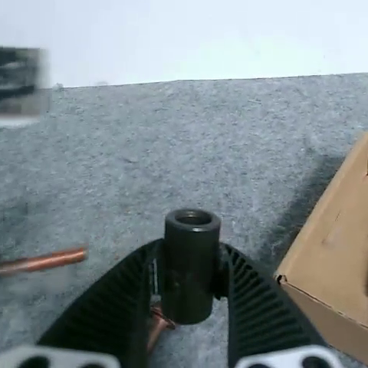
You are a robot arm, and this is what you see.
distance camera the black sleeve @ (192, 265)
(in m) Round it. 0.12 m
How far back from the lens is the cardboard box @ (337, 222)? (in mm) 239 mm
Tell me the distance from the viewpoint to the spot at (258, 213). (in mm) 262 mm
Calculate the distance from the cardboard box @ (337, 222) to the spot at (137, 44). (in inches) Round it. 13 in
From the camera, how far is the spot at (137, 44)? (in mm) 429 mm
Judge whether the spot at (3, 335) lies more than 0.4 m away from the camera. no
